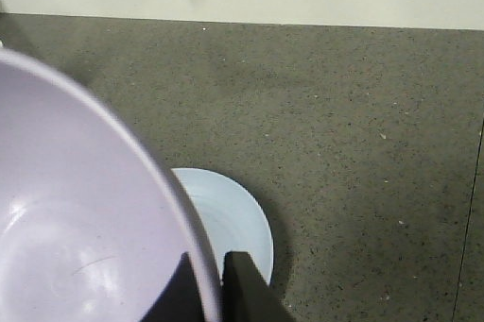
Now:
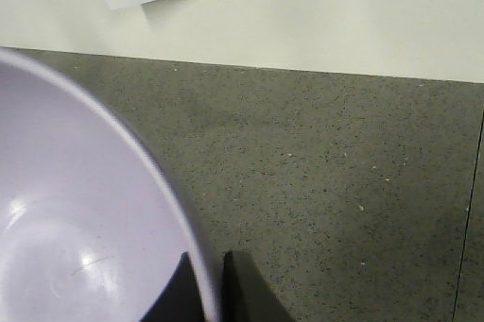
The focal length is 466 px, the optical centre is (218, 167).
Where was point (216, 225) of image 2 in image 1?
[250, 156]
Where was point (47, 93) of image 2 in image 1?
moved
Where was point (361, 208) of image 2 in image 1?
[383, 137]
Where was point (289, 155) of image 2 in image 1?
[315, 96]
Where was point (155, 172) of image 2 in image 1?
moved
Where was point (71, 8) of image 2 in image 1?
out of view
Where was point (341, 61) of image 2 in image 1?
[362, 15]
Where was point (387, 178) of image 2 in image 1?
[406, 112]
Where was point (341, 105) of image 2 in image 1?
[362, 53]
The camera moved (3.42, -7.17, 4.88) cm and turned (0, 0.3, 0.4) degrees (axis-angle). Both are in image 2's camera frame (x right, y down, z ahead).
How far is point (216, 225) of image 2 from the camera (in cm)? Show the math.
In image 1: (250, 156)
Lens distortion: small
With the camera's turn undone = (250, 156) rotated by (0, -0.3, -0.4) degrees = (247, 156)
Disparity in y = 156 - 225 = -69 px
Pixels from centre = 156 - 167 = -11 px
Depth = (focal length * move down - pixels from centre * move ahead) / disparity = (466 * (-7.17) - (-11) * 4.88) / (-69) = (-3341.22 - (-53.68)) / (-69) = -3287.54 / (-69) = 47.6 cm
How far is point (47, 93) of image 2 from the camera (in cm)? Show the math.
In image 1: it moved, so can't triangulate
Depth by eye: about 12.9 cm
